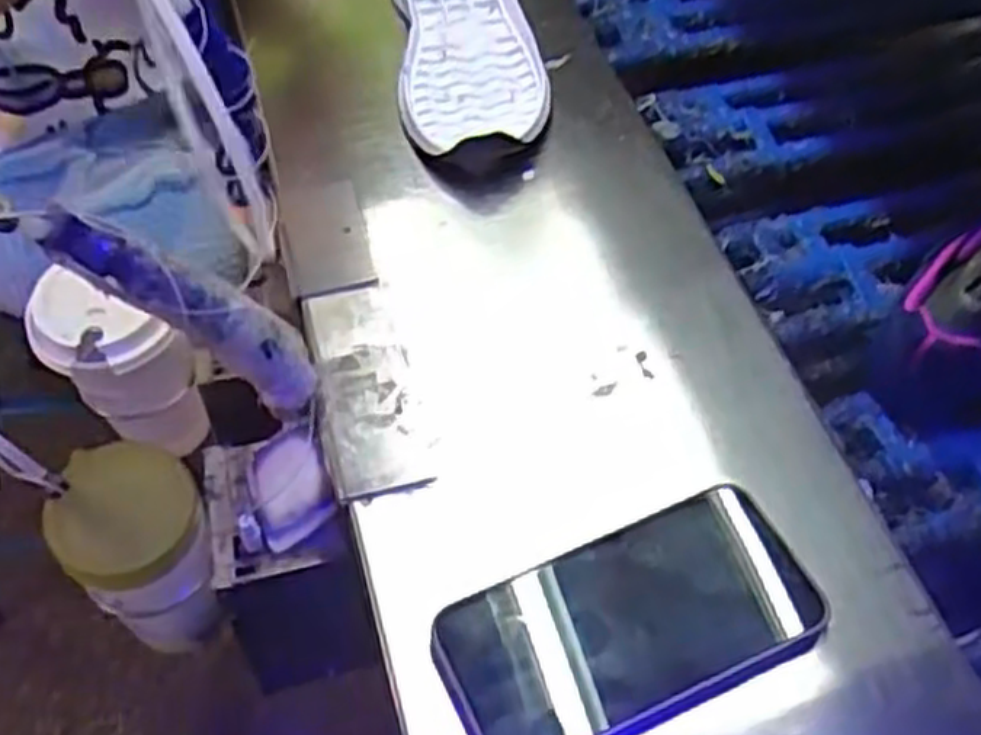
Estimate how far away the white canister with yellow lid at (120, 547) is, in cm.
56.1
